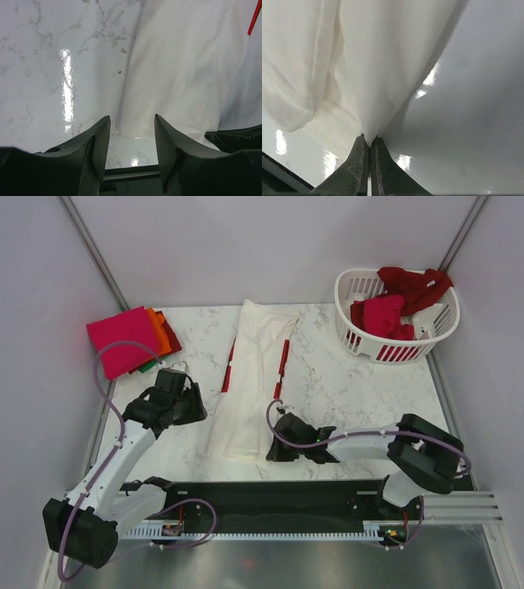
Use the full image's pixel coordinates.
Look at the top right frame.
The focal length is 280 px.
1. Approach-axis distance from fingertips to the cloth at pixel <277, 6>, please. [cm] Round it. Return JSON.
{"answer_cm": 5}
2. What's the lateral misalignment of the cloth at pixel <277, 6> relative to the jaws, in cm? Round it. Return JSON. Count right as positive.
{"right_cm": -5}
